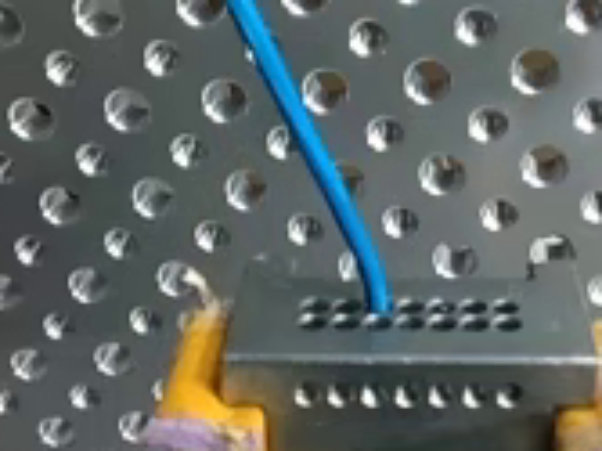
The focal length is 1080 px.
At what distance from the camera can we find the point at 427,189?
0.212 metres

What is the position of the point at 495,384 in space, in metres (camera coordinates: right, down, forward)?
(0.021, 0.017, 0.116)

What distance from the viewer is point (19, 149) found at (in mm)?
224

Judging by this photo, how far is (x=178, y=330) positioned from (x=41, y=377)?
0.122 ft

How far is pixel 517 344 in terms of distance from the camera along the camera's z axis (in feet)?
0.384

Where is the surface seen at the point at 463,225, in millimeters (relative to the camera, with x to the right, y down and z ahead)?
(32, 0, 215)

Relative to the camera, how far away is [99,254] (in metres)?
0.235

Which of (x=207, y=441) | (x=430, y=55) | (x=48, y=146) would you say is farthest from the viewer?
(x=48, y=146)

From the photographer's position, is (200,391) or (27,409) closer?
(200,391)

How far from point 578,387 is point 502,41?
0.093 meters

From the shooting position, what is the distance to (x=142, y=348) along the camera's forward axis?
0.808 ft

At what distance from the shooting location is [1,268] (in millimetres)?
241

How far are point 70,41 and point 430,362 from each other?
0.396 ft

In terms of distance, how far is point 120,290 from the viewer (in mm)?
239

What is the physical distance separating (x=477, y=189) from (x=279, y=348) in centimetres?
10.2

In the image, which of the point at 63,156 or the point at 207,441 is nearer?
the point at 207,441

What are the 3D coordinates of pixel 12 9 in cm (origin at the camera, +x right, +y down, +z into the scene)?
(-5.4, -4.1, 20.8)

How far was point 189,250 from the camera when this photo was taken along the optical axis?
230 mm

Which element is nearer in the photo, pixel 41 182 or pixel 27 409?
pixel 41 182

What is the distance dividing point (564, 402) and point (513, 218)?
101 mm

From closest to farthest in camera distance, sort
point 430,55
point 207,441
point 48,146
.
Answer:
1. point 207,441
2. point 430,55
3. point 48,146

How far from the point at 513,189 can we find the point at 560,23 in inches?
1.39

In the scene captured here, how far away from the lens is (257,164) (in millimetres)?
216
